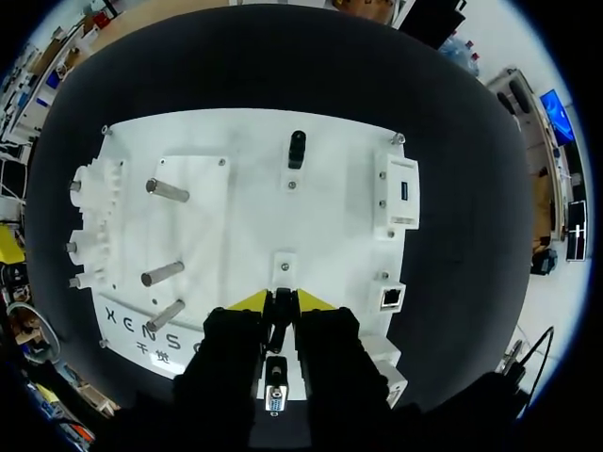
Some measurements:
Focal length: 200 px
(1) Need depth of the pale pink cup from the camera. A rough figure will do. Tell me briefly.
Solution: This photo doesn't show any pale pink cup.
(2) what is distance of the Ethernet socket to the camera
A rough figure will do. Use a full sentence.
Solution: The image puts the Ethernet socket at a depth of 12 centimetres.
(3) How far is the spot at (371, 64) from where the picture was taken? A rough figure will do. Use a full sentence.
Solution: From the viewpoint of this photo, the spot at (371, 64) is 15 centimetres away.
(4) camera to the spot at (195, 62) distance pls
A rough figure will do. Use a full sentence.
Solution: In camera coordinates, the spot at (195, 62) has a depth of 14 centimetres.
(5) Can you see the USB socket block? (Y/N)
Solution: Y
